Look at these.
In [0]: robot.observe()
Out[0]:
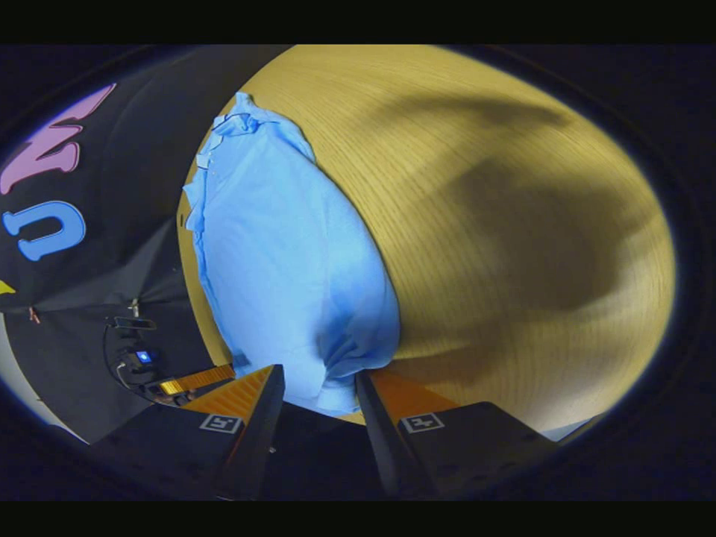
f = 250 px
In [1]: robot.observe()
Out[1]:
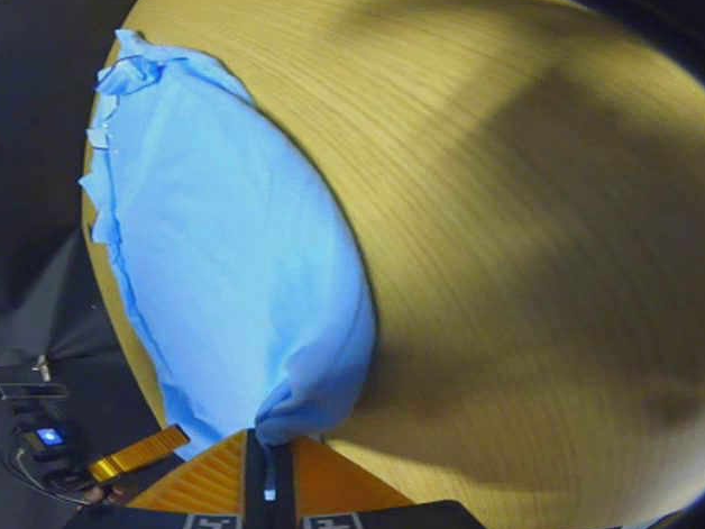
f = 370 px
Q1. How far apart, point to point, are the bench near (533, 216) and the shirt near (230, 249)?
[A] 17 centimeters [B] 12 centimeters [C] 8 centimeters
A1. [A] 17 centimeters

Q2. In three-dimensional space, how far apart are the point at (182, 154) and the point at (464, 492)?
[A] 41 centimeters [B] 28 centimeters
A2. [B] 28 centimeters

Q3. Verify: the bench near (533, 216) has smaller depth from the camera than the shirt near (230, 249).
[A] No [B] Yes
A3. [B] Yes

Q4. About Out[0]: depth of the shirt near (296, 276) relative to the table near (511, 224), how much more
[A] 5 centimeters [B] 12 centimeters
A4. [B] 12 centimeters

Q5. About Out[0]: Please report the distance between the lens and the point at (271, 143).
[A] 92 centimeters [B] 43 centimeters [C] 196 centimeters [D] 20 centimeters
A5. [D] 20 centimeters

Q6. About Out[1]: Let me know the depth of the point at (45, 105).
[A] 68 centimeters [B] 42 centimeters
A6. [B] 42 centimeters

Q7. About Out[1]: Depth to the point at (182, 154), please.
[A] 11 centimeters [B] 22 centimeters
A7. [B] 22 centimeters

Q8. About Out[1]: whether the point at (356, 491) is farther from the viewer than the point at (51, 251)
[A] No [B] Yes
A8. [A] No

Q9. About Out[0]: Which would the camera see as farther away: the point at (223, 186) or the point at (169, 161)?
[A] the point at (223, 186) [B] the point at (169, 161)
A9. [B] the point at (169, 161)

